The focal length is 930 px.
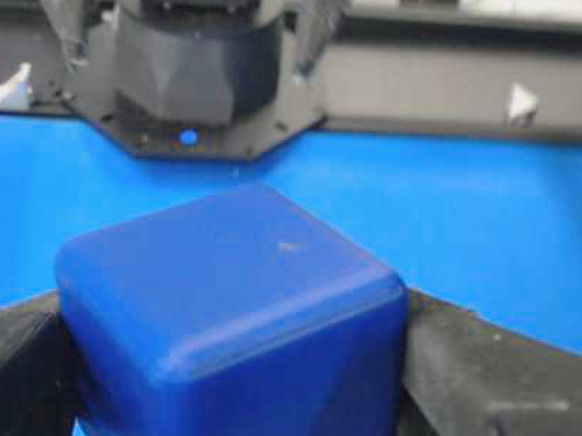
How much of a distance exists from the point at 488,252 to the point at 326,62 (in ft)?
0.697

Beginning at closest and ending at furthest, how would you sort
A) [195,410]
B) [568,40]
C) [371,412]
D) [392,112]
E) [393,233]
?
[195,410] → [371,412] → [393,233] → [392,112] → [568,40]

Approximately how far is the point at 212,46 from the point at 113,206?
124mm

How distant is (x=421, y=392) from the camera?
12.4cm

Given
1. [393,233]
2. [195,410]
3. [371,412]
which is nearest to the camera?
[195,410]

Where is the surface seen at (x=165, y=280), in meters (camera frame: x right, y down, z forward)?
(-0.016, 0.008, 0.118)

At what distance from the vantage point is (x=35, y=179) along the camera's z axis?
61.3cm

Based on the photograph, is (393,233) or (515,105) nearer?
(393,233)

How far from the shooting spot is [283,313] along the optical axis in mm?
112

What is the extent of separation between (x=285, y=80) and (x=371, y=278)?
586 millimetres

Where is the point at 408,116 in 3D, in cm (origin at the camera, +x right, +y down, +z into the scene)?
(8.6, -7.5, 69.8)

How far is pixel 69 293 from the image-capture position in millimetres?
123

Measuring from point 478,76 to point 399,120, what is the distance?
100mm

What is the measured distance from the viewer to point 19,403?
0.111 m

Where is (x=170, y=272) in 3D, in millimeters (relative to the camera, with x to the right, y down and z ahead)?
(-16, 7, 120)

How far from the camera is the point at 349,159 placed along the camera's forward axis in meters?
0.663

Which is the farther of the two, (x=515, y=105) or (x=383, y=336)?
(x=515, y=105)

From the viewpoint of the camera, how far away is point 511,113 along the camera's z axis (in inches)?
27.95

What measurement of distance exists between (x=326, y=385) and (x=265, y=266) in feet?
0.056

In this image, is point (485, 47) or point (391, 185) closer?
point (391, 185)

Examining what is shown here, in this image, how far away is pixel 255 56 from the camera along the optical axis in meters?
0.638

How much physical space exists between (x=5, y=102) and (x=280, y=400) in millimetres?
587

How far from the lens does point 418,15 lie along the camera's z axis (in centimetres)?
78.0
